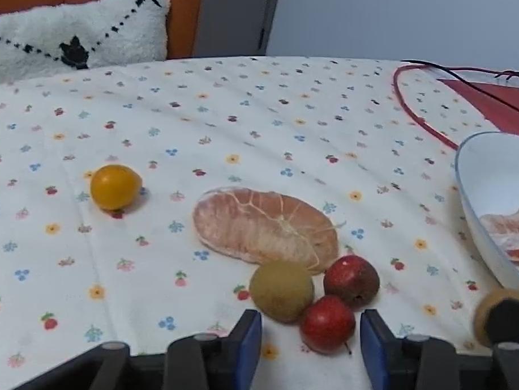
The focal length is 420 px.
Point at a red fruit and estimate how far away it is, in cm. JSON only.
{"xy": [326, 323], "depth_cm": 16.6}
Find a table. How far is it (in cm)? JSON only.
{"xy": [6, 181], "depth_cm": 19.8}
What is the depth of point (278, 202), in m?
0.208
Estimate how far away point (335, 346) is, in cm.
17.1
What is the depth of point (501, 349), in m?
0.096
